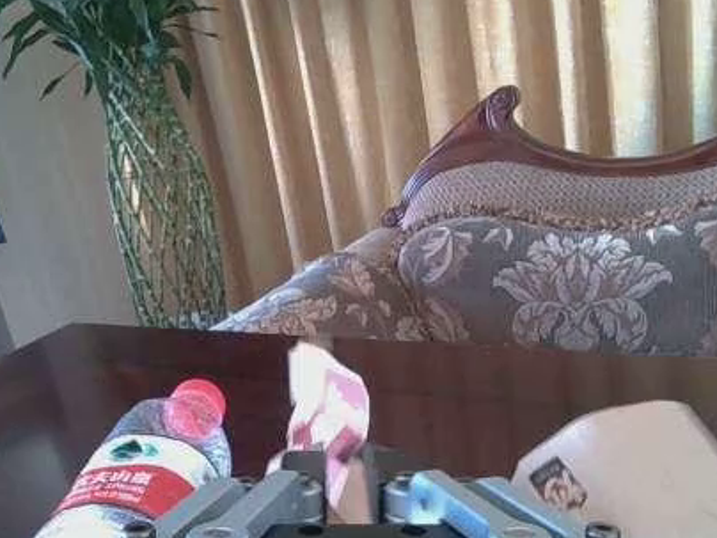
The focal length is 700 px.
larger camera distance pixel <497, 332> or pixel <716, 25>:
Pixel <716, 25>
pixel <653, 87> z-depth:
1.93 m
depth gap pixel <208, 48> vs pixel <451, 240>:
1.10 m
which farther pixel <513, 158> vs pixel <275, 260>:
Pixel <275, 260>
